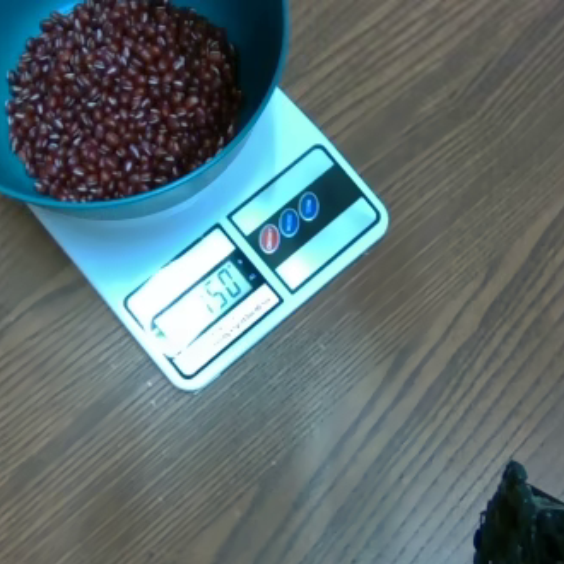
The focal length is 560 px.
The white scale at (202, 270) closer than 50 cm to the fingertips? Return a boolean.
true

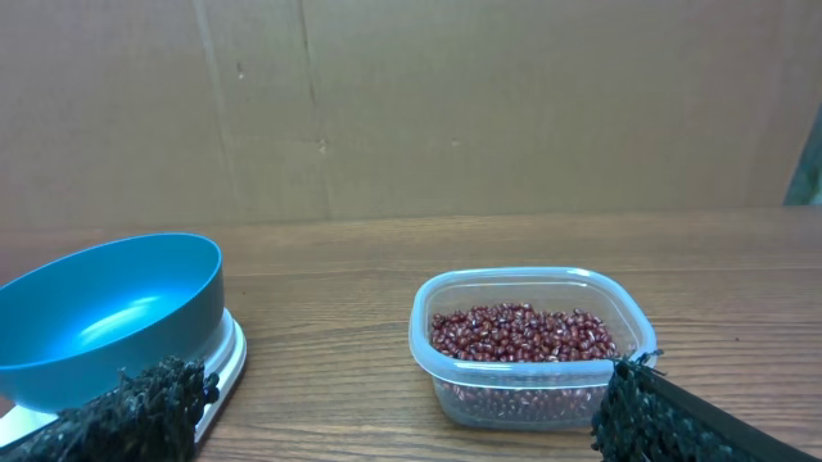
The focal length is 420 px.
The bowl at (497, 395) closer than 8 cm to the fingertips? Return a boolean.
false

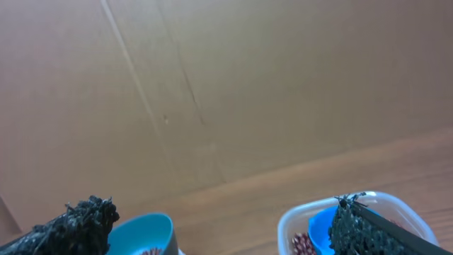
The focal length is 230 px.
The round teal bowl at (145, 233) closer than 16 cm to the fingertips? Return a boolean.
false

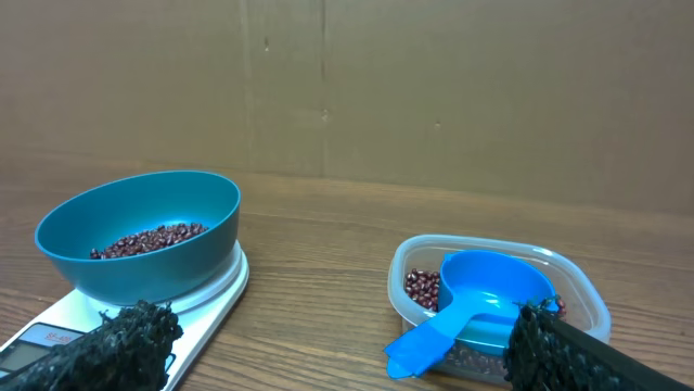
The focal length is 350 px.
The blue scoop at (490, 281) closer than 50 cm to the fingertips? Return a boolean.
true

